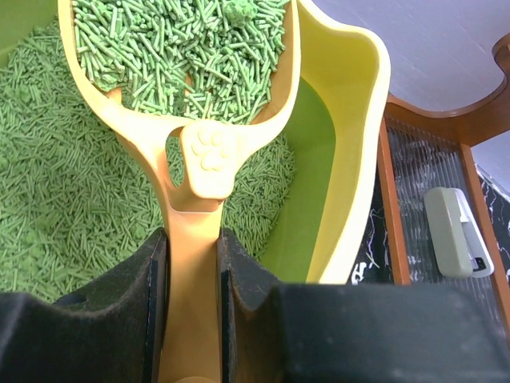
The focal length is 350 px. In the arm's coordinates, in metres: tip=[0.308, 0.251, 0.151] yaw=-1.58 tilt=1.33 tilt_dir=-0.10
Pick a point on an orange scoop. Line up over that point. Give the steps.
Orange scoop: at (211, 155)
Going straight down, the gripper lands at: (192, 235)
Offset right in the picture ≈ -0.010 m (as if seen from straight overhead; perspective puts the point's pixel right of the landing spot)
Offset up in the picture ≈ 0.013 m
Picture right, in the arm's axes = (cos(yaw), sin(yaw)) = (cos(-1.58), sin(-1.58)) = (-0.009, -1.000)
Picture up, in the arm's axes = (-sin(yaw), cos(yaw)) = (1.000, -0.009)
Move = offset right × picture right + offset up × picture up = -0.010 × (-0.009, -1.000) + 0.013 × (1.000, -0.009) = (0.013, 0.010) m
Goal = tip + move = (0.308, 0.251) + (0.013, 0.010) = (0.321, 0.261) m
Distance to move = √(0.013² + 0.010²) = 0.016 m
Lined up already (within 0.02 m)? 0.016 < 0.02, so yes
